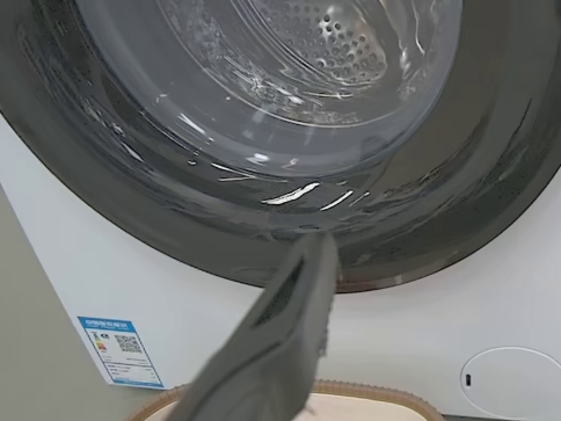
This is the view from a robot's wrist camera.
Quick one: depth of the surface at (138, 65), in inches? 20.2 inches
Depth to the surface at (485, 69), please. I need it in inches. 14.3 inches
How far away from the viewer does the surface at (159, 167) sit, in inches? 20.9 inches
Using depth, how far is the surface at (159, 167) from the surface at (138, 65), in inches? 3.4 inches
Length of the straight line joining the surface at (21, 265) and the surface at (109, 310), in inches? 18.5 inches
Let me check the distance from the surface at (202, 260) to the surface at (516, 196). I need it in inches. 11.3 inches
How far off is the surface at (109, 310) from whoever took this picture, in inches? 27.5 inches
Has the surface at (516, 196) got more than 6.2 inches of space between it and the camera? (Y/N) Y
